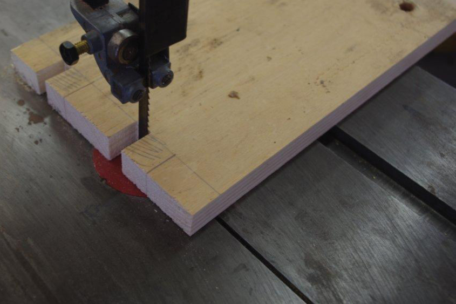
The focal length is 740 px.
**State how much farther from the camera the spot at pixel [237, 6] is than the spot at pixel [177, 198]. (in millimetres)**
My estimate is 142 mm.

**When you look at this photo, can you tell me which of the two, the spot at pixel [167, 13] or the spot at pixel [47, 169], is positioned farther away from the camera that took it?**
That's the spot at pixel [47, 169].

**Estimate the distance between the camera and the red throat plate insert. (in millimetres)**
Depth: 548 mm.

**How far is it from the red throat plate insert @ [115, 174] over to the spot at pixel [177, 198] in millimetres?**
They're about 68 mm apart.

